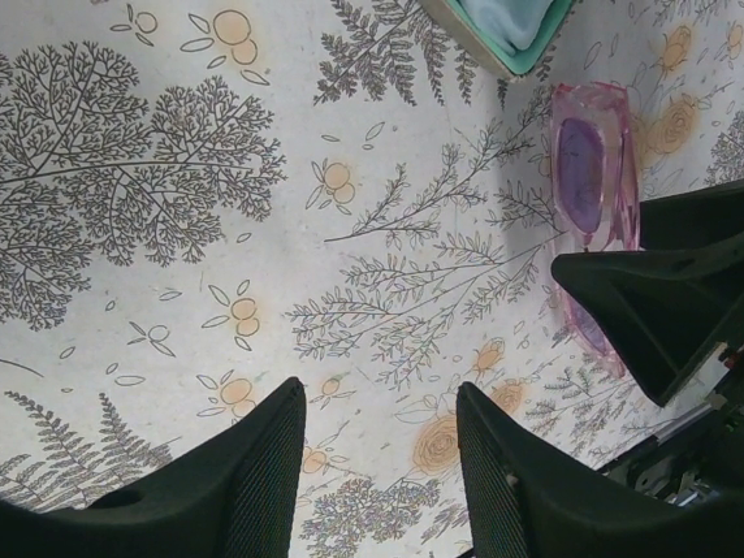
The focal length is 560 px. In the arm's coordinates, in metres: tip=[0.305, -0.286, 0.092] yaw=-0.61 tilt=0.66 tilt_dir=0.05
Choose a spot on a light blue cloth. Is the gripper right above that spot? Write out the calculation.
Light blue cloth: at (507, 29)
Going straight down, the gripper lands at: (269, 278)
Offset right in the image: about 0.086 m
Offset up in the image: about 0.085 m
Image right, in the arm's axes = (cos(yaw), sin(yaw)) = (cos(-0.61), sin(-0.61)) = (0.820, -0.573)
Image up, in the arm's axes = (-sin(yaw), cos(yaw)) = (0.573, 0.820)
Move = offset right * image right + offset up * image up = 0.086 * (0.820, -0.573) + 0.085 * (0.573, 0.820) = (0.119, 0.020) m
Goal = tip + move = (0.305, -0.286) + (0.119, 0.020) = (0.424, -0.266) m
Distance to move = sqrt(0.119^2 + 0.020^2) = 0.121 m
Lined up (within 0.02 m)? 0.121 >= 0.02, so no
